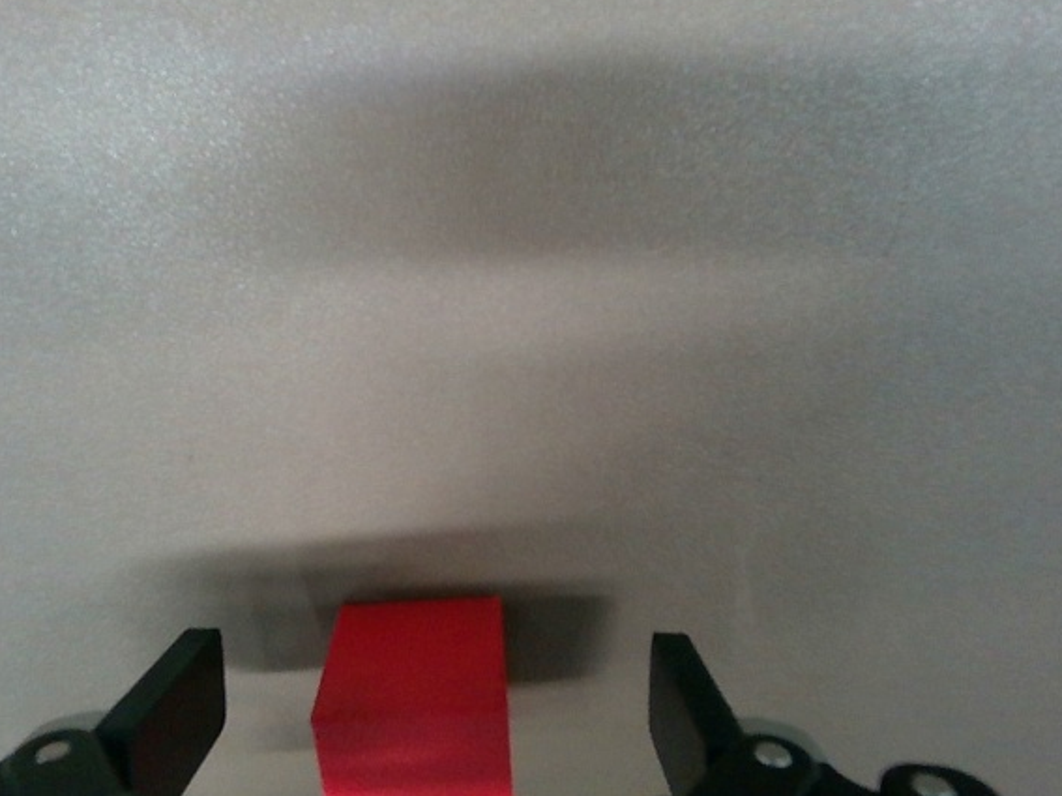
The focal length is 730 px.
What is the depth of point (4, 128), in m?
0.125
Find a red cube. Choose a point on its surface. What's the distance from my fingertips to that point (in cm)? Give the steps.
Where the fingertips would meet: at (435, 677), depth: about 16.4 cm
Red cube: at (414, 714), depth: about 12.3 cm
Forward = object depth - fingertip depth = 12.3 - 16.4 = -4.1 cm
Right of the fingertips: about -0.1 cm
Down from the fingertips: about -0.9 cm
Distance = sqrt(forward^2 + right^2 + down^2) = sqrt((-4.1)^2 + (-0.1)^2 + (-0.9)^2) = 4.2 cm
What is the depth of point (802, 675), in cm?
16.2
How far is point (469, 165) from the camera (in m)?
0.127
